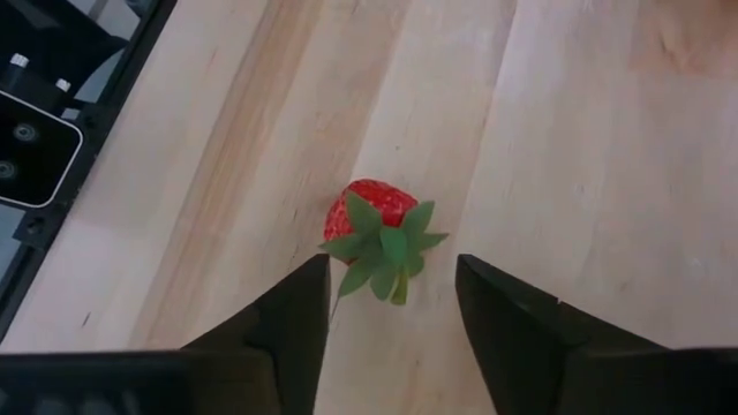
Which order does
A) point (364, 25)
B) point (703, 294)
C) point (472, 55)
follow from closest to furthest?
point (703, 294), point (472, 55), point (364, 25)

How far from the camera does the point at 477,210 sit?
133 mm

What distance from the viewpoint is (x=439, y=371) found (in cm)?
12.1

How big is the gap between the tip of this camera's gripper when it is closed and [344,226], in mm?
30

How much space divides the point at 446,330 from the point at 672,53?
0.12 meters

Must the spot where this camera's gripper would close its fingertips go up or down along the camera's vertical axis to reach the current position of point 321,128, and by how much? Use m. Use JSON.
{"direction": "up", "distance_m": 0.052}

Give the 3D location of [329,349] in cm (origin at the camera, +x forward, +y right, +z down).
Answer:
(13.2, -1.4, 5.1)

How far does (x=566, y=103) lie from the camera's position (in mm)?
136

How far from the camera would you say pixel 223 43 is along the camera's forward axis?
19.5 cm

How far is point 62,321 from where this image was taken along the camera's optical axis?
0.17m

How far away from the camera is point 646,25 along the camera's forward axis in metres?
0.14

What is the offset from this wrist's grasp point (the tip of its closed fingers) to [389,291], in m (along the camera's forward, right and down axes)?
(0.016, -0.003, 0.010)

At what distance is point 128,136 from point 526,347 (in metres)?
0.20

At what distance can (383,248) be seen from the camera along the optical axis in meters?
0.12

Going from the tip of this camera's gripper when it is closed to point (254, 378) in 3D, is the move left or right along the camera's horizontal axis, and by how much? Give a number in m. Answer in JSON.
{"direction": "left", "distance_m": 0.026}

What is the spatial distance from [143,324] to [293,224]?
7.7cm

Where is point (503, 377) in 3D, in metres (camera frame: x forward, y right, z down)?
(0.080, 0.029, 0.037)

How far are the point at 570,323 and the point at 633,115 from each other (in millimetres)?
98

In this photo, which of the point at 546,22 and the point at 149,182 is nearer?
the point at 546,22

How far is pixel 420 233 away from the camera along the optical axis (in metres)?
0.13

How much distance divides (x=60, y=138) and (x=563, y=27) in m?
0.23

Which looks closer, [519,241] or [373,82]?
[519,241]

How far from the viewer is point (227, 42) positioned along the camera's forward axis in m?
0.20

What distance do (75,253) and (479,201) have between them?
0.611ft

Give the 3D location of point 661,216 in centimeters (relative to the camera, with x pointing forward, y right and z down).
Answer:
(11.7, 9.2, 0.3)

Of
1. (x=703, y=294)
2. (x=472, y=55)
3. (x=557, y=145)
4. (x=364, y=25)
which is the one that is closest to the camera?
(x=703, y=294)

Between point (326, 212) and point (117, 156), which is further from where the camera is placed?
point (117, 156)
